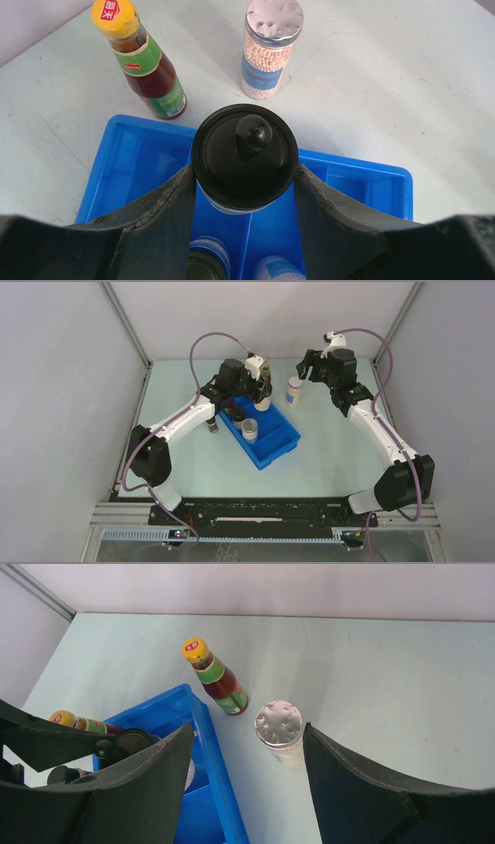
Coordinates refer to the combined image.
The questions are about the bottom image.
Which way is the silver cap at pixel x=279, y=724 from the fingertips, left or right, and how far? 4 centimetres right
Advance the TCP 18 centimetres along its approach direction: would it remain short of the silver cap at pixel x=279, y=724? True or false? false
